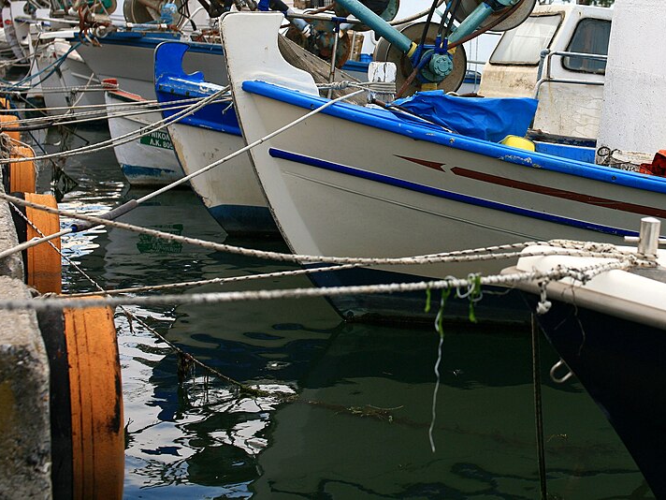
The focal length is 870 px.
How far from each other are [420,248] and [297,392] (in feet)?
4.98

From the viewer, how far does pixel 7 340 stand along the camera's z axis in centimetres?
262

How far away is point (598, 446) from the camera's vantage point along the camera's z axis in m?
4.88

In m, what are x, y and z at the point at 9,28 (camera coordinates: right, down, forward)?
(-13.05, -8.93, 35.14)

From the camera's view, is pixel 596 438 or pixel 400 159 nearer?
pixel 596 438

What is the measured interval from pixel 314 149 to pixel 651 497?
10.7 ft

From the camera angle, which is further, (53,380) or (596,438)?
(596,438)

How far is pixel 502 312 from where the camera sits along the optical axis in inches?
267

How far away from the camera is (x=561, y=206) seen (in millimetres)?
5932

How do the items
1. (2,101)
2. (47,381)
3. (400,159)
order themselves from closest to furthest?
(47,381) < (400,159) < (2,101)

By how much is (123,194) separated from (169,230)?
267 cm

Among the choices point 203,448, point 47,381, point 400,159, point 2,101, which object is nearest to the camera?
point 47,381

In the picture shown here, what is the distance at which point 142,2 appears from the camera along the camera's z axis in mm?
13803

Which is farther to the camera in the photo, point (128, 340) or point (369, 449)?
point (128, 340)

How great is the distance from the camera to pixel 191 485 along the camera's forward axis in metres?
4.33

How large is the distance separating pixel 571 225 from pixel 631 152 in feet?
2.91

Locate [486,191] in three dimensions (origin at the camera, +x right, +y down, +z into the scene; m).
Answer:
(1.06, -0.40, 6.05)

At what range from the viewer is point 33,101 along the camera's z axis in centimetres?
2371

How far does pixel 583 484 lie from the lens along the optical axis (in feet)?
14.6

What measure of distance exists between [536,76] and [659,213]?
13.3 feet

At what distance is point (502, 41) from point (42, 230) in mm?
6411

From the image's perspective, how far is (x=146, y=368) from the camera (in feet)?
19.4

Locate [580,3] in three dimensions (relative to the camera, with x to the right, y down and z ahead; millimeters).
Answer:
(3286, -3274, 11622)
